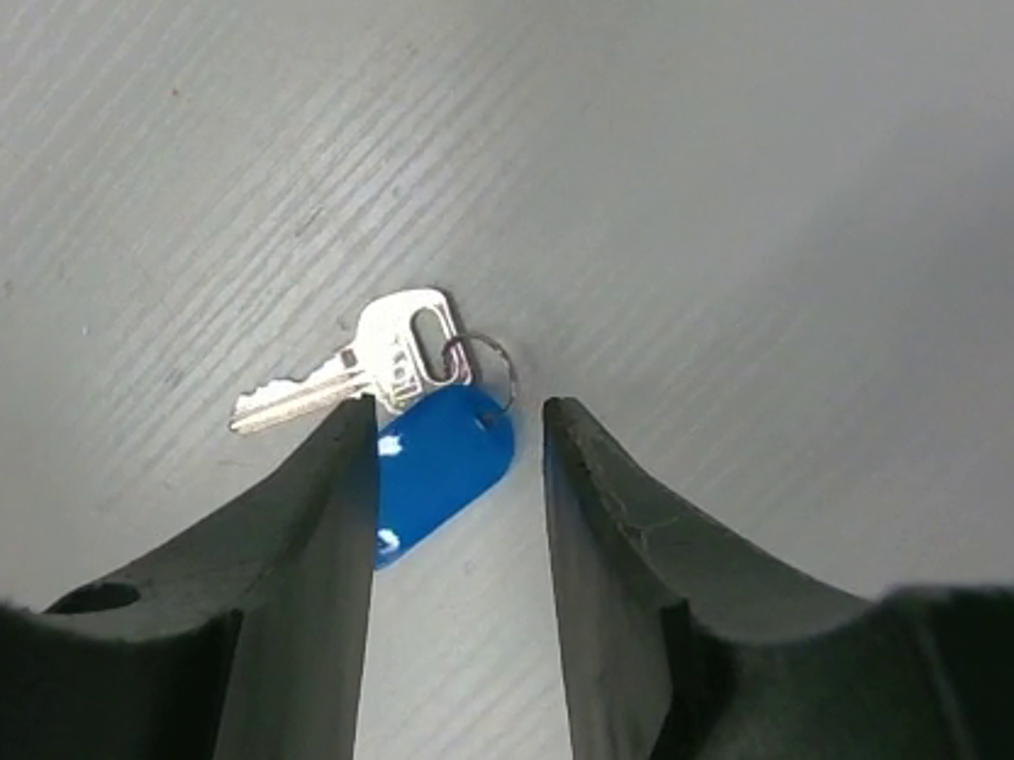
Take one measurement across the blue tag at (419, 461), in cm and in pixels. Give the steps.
Real size ≈ 2.1 cm
Edge pixels: (390, 423), (457, 510)
Apparent size = sqrt((457 - 390)^2 + (510 - 423)^2) = 110 px
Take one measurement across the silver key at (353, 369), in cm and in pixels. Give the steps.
Real size ≈ 5.2 cm
Edge pixels: (232, 422), (456, 326)
Apparent size = sqrt((456 - 232)^2 + (422 - 326)^2) = 244 px
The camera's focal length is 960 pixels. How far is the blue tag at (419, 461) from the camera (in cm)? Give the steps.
Distance = focal length * real size / apparent size = 960 * 2.1 / 110 = 18.3 cm
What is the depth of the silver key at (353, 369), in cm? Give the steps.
Distance = focal length * real size / apparent size = 960 * 5.2 / 244 = 20.5 cm
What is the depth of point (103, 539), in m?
0.21
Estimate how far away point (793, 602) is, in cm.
7.2
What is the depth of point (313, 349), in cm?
19.4
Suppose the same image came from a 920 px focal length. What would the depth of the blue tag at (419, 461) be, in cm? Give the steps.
Distance = focal length * real size / apparent size = 920 * 2.1 / 110 = 17.6 cm
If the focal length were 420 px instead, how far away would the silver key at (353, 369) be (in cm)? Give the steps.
Distance = focal length * real size / apparent size = 420 * 5.2 / 244 = 9.0 cm
